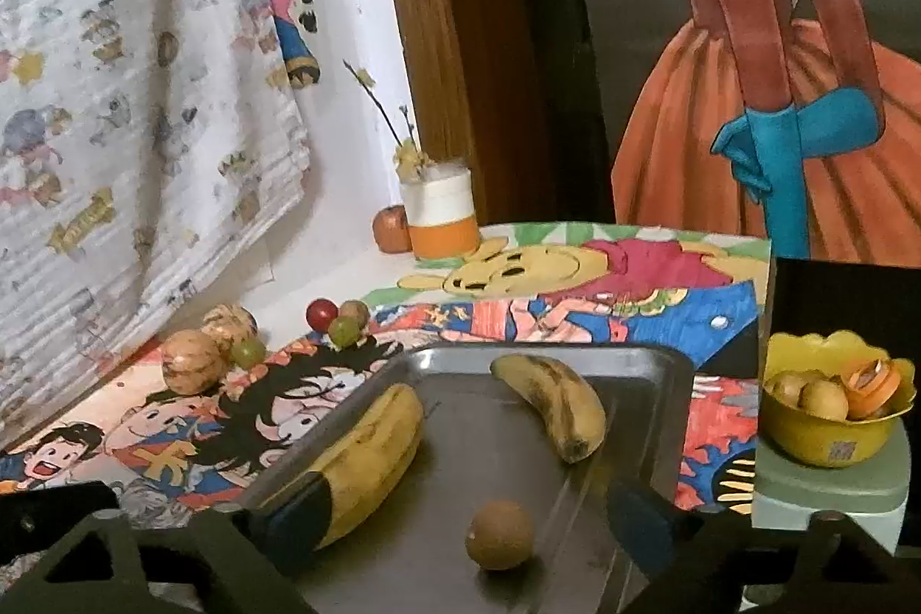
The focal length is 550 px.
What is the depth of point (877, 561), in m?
0.064
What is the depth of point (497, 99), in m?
0.699
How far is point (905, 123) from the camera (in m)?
0.534
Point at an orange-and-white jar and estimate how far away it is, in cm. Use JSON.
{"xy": [439, 210], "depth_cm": 60.3}
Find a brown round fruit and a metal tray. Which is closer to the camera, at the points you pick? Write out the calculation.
Brown round fruit: at (501, 534), depth ≈ 20.6 cm
Metal tray: at (670, 409), depth ≈ 26.8 cm
Comparison: 20.6 < 26.8
Answer: brown round fruit
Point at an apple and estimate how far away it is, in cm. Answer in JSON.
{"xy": [391, 228], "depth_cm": 68.1}
